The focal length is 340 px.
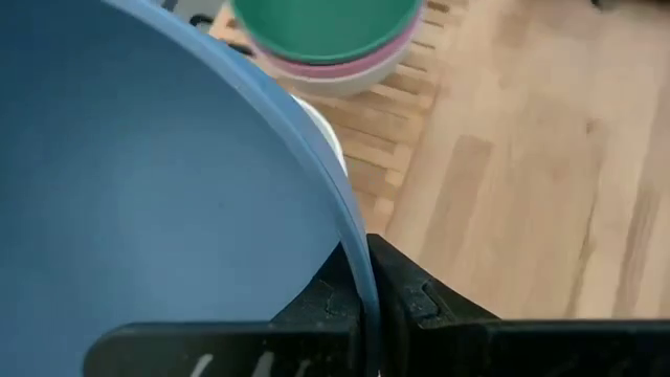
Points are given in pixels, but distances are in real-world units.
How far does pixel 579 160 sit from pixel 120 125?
0.522 m

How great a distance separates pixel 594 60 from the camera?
483mm

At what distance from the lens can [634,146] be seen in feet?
1.470

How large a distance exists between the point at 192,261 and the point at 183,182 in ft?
0.113

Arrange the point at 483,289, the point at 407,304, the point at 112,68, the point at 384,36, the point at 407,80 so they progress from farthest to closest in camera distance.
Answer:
the point at 483,289 > the point at 407,80 > the point at 384,36 > the point at 112,68 > the point at 407,304

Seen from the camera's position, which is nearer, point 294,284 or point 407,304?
point 407,304

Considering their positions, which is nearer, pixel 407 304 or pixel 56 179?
pixel 407 304

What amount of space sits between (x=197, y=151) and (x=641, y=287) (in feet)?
1.716

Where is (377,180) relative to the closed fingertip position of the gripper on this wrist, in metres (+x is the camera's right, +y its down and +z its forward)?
(0.025, -0.029, 0.196)

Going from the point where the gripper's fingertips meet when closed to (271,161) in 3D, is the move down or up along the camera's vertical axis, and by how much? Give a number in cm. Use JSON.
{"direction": "up", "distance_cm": 2.9}

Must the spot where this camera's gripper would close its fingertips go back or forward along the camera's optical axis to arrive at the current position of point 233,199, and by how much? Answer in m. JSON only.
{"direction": "forward", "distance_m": 0.021}

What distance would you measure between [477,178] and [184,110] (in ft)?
1.387

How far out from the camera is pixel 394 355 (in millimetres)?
74

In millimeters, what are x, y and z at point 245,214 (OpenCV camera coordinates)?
(-36, 9, 131)

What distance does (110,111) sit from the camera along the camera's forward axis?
121mm

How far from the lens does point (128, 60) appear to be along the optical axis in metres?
0.108

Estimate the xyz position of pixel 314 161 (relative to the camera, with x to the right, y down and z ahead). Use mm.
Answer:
(-5, -7, 77)

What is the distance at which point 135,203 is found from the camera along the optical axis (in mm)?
140

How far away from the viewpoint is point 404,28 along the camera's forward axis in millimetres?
234

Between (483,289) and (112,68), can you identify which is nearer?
(112,68)

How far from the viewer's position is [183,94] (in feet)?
0.371

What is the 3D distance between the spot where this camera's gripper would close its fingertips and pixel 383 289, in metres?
0.031

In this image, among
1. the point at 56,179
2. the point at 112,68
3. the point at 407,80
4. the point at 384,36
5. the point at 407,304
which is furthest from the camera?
the point at 407,80

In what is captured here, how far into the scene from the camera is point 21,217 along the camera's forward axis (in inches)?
5.27

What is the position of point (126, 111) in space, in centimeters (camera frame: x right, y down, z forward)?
(-7.6, -2.9, 12.1)

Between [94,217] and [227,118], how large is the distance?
78 millimetres

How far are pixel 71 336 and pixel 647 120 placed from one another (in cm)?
63.6
